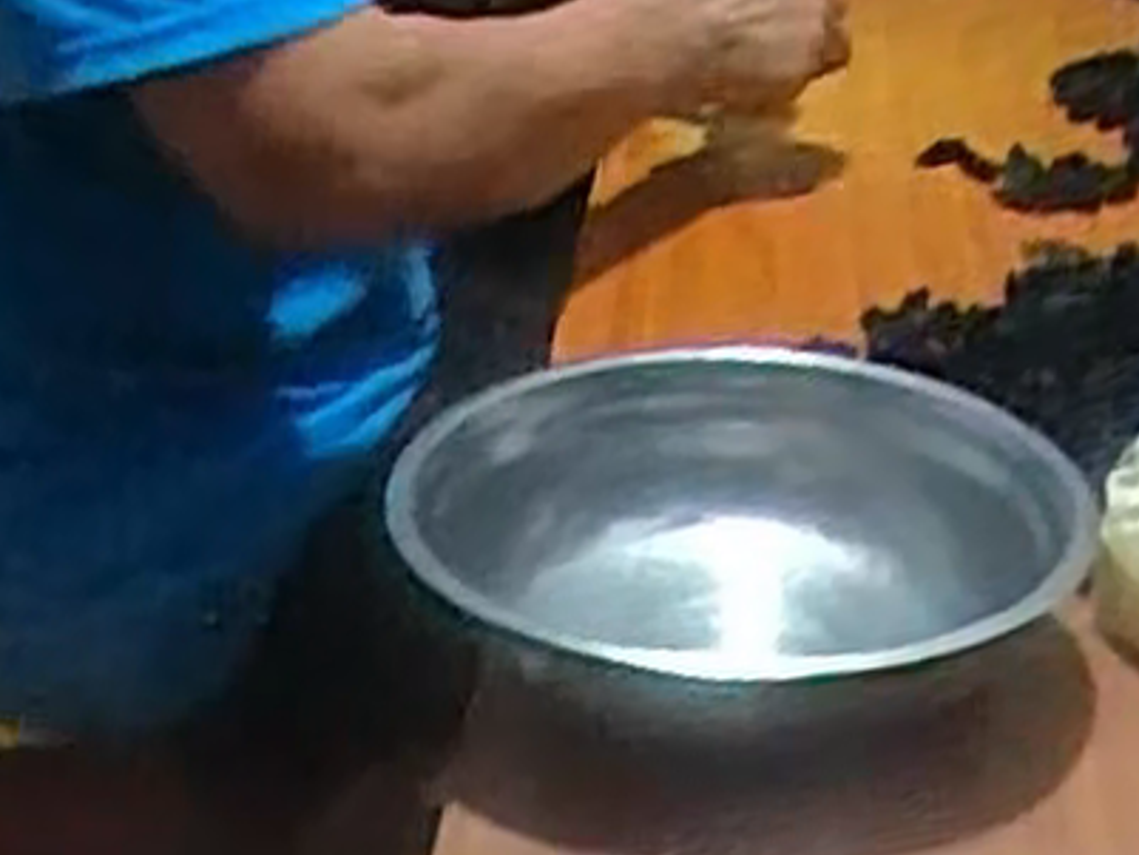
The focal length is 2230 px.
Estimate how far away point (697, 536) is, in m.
0.651
